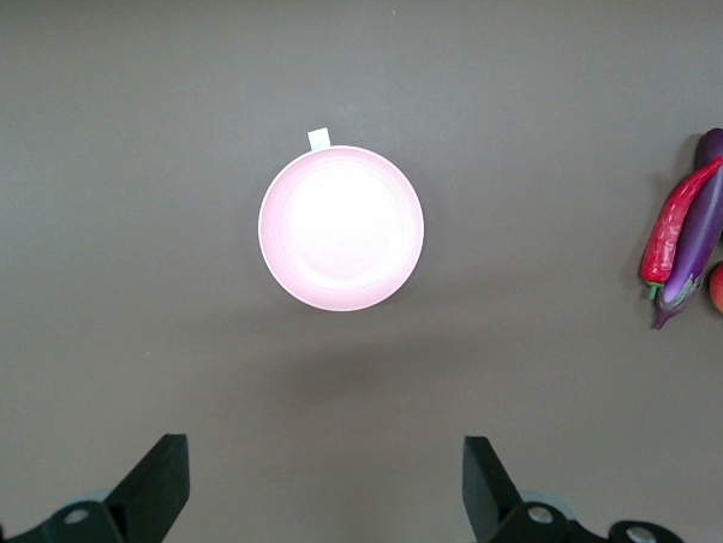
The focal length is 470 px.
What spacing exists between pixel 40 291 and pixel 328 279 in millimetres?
371

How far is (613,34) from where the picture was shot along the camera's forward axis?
55.1 centimetres

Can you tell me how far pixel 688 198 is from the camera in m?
0.554

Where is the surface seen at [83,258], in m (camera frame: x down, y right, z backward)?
(-0.016, -0.353, -0.583)

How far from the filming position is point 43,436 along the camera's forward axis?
61.8 cm

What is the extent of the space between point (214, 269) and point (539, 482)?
52.2 centimetres

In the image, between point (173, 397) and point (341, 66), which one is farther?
point (173, 397)

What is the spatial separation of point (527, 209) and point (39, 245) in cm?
61.7

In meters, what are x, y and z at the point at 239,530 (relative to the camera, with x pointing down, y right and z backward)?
(0.360, -0.170, -0.642)

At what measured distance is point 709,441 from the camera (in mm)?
630

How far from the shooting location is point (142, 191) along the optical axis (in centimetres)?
57.2

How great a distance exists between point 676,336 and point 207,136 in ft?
2.140

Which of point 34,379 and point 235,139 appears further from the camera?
point 34,379

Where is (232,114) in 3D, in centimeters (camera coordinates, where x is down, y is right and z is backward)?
(-19.0, -15.6, -56.0)

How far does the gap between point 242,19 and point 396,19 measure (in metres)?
0.183

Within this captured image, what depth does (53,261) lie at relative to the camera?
0.583 m

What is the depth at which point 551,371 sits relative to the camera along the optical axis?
0.613 metres

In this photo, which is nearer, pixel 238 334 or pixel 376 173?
pixel 376 173

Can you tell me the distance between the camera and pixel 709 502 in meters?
0.643

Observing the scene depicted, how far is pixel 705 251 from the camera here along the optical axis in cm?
55.4

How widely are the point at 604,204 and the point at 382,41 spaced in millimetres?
339
